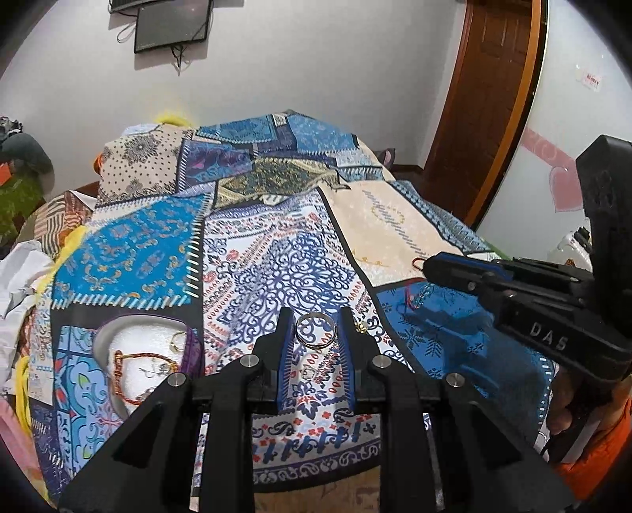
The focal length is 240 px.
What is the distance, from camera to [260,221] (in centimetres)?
30.6

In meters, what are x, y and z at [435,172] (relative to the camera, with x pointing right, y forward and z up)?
(1.052, 1.881, 0.726)

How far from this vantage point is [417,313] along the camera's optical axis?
0.190 m

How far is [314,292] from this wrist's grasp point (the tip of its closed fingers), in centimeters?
6.7

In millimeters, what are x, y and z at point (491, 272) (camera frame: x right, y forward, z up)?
(106, 120, -11)

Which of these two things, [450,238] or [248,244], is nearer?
[248,244]

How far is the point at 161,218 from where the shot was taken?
316 mm

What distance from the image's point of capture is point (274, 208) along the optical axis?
32.5 centimetres

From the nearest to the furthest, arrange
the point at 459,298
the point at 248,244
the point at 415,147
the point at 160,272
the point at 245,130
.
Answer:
the point at 459,298
the point at 160,272
the point at 248,244
the point at 245,130
the point at 415,147

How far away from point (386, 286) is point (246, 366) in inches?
6.41

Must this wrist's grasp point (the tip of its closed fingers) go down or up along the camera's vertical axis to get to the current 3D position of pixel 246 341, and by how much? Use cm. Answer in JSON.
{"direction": "down", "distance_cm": 2.7}

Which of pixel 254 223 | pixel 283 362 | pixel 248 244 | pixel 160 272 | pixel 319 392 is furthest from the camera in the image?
pixel 254 223

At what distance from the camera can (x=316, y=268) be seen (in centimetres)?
21.5

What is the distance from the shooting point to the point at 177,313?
0.206m

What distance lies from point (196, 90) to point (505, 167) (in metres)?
1.651

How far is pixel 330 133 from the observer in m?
0.694

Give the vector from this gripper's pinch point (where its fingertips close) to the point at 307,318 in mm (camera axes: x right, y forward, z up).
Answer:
(-7, 51, -14)

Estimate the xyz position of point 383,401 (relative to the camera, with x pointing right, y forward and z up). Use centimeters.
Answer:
(2.1, 6.5, -4.7)

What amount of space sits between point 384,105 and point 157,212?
1.784 metres

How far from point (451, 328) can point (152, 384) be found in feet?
0.788

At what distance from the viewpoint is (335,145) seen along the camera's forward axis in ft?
2.227

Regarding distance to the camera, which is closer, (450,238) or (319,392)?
(319,392)

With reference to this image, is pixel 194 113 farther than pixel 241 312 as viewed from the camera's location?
Yes

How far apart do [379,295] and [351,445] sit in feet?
0.422

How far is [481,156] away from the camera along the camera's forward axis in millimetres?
1343

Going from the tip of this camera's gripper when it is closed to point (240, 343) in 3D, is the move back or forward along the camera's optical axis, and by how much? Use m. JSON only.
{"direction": "forward", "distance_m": 0.030}

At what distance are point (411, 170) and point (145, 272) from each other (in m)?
2.354
